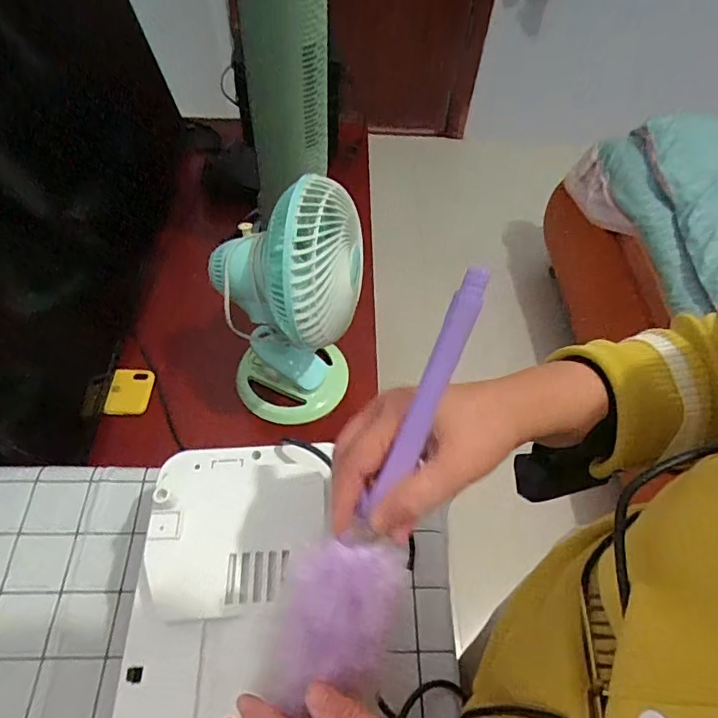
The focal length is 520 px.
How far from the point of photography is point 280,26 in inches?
26.12

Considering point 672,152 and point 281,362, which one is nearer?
point 281,362

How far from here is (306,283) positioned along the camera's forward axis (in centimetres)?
58.7

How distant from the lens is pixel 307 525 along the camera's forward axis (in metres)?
0.440

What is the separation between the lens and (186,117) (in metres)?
1.228

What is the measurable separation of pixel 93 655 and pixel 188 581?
175mm

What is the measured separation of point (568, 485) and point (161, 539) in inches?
12.86

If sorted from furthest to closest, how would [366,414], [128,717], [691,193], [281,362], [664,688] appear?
[691,193]
[281,362]
[128,717]
[366,414]
[664,688]

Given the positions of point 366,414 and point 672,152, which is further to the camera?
point 672,152

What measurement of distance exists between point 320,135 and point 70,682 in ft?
2.530

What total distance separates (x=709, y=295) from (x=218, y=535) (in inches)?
47.18

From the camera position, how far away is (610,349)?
346 mm

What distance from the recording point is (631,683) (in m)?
0.217

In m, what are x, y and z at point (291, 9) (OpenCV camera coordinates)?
(-0.081, -0.419, 0.636)

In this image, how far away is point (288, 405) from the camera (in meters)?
0.808

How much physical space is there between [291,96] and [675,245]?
3.410 feet

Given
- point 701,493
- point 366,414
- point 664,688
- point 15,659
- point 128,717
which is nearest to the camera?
point 664,688

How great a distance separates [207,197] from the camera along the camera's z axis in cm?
105.3

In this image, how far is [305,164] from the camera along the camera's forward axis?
0.887 meters

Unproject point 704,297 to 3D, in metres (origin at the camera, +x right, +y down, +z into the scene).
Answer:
(0.772, -0.137, 1.181)

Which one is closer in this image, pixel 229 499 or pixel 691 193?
pixel 229 499

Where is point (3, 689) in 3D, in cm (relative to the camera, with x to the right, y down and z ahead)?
(-32.6, 30.3, 47.2)

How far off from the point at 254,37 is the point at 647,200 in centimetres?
118.1
